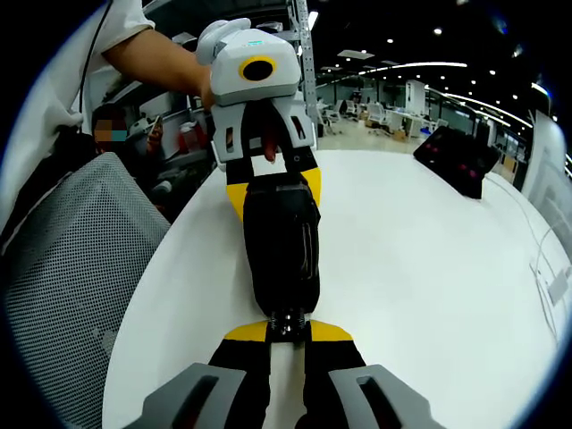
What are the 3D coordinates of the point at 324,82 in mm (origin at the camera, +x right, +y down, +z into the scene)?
(988, -3961, 4013)

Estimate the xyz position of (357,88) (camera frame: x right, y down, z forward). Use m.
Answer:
(1.956, -3.911, 4.041)

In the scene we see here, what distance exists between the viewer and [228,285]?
0.156 m

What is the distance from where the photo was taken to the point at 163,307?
0.135 meters

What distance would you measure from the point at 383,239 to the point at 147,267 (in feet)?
0.898

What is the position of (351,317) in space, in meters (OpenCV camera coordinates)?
(0.047, 0.069, 0.126)

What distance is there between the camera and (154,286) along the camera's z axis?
15.3 centimetres

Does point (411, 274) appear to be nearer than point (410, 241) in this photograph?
Yes

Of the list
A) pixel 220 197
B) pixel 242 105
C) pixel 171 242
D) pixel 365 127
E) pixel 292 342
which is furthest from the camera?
pixel 365 127

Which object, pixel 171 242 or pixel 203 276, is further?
pixel 171 242

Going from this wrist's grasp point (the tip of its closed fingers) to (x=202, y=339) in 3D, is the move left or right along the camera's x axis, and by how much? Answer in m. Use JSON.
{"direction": "left", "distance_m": 0.070}

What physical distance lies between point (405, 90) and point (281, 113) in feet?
20.307

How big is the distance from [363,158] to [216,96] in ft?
1.169

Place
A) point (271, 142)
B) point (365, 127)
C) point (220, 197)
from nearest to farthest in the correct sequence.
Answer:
point (271, 142), point (220, 197), point (365, 127)

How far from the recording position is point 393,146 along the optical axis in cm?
269.7

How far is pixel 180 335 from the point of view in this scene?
0.116 metres

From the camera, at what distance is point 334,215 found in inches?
8.90

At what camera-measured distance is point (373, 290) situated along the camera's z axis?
0.142 metres

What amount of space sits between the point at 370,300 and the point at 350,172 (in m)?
0.252

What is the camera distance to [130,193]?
0.198 metres

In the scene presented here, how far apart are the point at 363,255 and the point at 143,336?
0.730ft

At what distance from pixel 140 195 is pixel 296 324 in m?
0.275

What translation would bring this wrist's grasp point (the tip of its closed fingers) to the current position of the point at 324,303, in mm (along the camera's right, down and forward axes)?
(24, -2, 13)

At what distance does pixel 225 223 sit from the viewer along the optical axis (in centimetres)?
22.8

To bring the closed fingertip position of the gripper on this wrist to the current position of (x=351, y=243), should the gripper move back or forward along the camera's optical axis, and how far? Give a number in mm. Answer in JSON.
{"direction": "forward", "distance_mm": 62}

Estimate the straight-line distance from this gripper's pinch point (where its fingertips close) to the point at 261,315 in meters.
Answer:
0.027

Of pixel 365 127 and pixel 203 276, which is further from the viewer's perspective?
pixel 365 127
